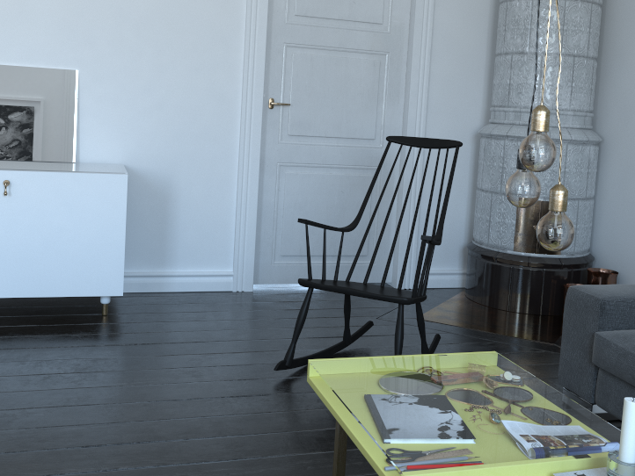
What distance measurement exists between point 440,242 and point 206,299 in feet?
5.34

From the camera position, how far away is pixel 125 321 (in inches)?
154

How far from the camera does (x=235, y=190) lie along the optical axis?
457 centimetres

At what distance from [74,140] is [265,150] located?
1085mm

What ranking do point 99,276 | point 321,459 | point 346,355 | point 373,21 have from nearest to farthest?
point 321,459 < point 346,355 < point 99,276 < point 373,21

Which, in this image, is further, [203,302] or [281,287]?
[281,287]

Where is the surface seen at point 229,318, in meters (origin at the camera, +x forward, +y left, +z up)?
(4.08, 0.46, -0.41)

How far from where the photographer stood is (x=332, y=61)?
4650mm

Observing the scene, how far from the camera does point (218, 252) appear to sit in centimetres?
461

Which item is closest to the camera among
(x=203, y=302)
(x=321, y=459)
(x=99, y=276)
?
(x=321, y=459)

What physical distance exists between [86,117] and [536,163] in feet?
10.8

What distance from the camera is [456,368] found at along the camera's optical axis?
10.3 meters

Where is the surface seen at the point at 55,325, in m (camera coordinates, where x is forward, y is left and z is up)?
(3.80, 1.25, -0.41)

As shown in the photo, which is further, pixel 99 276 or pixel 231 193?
pixel 231 193

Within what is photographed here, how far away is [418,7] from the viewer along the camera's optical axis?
4.65 metres

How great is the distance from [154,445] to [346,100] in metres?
2.72

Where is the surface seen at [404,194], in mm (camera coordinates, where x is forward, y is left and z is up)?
(4845, -545, 275)

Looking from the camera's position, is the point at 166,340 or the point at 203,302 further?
the point at 203,302

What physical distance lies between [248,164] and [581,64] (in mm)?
2019

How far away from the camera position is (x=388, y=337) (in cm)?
389

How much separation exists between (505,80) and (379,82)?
2.54 ft

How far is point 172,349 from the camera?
11.6ft

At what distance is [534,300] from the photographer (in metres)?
4.47
